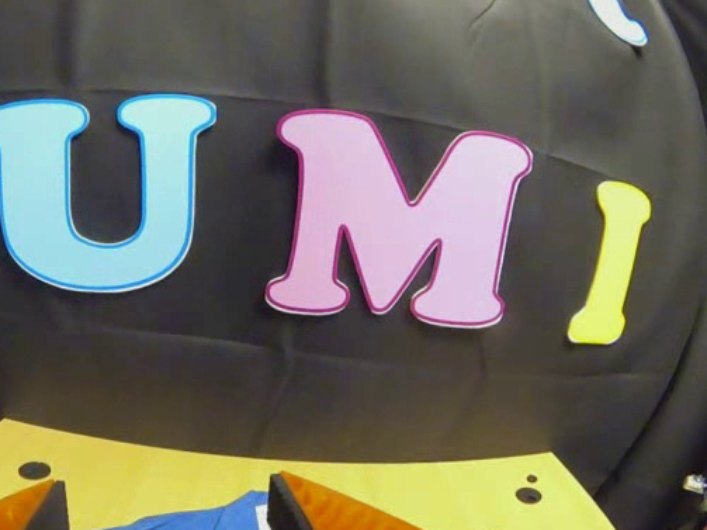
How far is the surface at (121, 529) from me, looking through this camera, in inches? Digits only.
17.5
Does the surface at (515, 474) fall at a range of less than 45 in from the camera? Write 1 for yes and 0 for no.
1
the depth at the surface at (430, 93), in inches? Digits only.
21.3
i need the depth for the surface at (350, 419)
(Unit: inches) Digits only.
26.4
